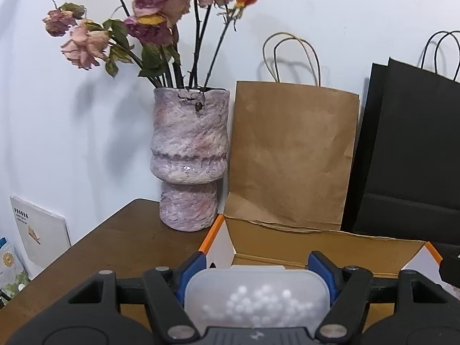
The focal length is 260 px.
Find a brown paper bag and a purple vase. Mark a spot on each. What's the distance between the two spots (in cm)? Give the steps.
Brown paper bag: pixel (293, 133), depth ≈ 40.7 cm
Purple vase: pixel (190, 138), depth ≈ 37.4 cm
Difference in the image plane ≈ 15.8 cm
Depth difference = 40.7 - 37.4 = 3.3 cm
Distance = sqrt(difference in the image plane^2 + depth difference^2) = sqrt(15.8^2 + 3.3^2) = 16.1 cm
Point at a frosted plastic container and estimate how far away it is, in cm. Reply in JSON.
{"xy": [235, 297], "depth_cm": 9.5}
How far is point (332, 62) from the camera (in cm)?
40.9
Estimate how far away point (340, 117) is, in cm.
38.7
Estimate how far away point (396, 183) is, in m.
0.352
